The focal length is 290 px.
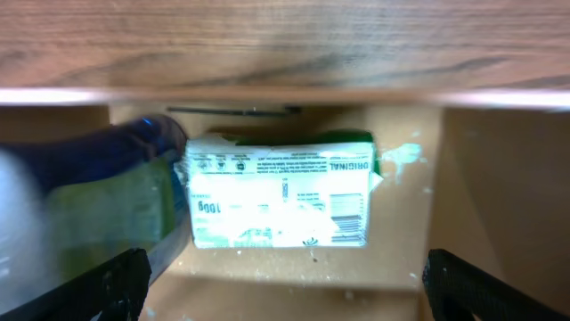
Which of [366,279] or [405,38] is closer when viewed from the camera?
[405,38]

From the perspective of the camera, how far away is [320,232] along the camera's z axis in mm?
143

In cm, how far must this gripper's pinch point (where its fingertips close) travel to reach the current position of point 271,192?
4.8

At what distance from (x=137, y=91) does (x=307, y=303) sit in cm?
16.2

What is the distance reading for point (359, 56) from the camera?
0.147 meters

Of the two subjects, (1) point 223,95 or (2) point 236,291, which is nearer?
(1) point 223,95

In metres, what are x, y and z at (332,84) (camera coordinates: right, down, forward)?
(0.026, -0.039, 0.151)

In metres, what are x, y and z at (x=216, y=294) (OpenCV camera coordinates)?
(-0.042, 0.087, 0.185)

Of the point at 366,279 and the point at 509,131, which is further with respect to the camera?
the point at 366,279

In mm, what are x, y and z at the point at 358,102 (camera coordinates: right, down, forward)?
(40, -29, 151)

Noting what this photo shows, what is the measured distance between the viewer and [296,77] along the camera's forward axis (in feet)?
0.501

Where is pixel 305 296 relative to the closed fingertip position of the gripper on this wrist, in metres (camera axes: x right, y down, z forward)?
(0.015, 0.050, 0.084)

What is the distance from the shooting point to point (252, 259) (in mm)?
176

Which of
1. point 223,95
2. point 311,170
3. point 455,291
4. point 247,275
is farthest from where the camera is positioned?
point 247,275

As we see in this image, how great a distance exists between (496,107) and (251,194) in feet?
0.431

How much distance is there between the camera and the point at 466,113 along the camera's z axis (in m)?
0.148

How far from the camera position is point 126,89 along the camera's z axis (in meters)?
0.163

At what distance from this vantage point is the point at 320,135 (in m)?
0.155

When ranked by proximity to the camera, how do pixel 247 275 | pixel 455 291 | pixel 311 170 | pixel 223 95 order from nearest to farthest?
pixel 455 291 < pixel 311 170 < pixel 223 95 < pixel 247 275

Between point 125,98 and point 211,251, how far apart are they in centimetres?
10.3

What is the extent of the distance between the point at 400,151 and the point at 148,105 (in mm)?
142

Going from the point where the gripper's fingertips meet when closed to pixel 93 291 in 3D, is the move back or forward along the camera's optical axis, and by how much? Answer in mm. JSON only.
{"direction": "back", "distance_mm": 25}

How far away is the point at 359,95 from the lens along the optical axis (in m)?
0.151

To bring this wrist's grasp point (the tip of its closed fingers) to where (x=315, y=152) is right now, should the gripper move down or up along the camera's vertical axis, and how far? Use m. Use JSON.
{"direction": "up", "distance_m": 0.038}

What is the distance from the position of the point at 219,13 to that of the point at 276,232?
0.116 metres

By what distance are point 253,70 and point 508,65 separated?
128 mm

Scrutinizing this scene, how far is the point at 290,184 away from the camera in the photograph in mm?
137
